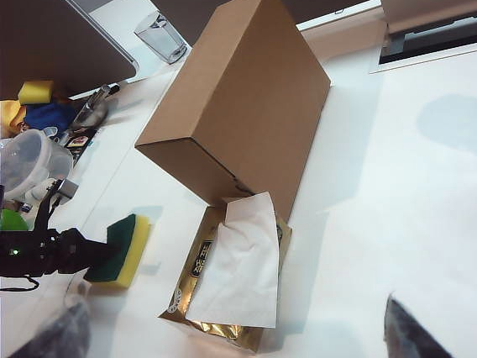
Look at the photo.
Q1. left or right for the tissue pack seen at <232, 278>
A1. Left, no doubt.

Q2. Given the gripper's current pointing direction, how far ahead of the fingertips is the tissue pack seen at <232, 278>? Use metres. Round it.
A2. Estimated 0.19 m.

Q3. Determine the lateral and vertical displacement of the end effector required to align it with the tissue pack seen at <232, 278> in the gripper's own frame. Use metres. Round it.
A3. Move 0.04 m left and 0.22 m down.

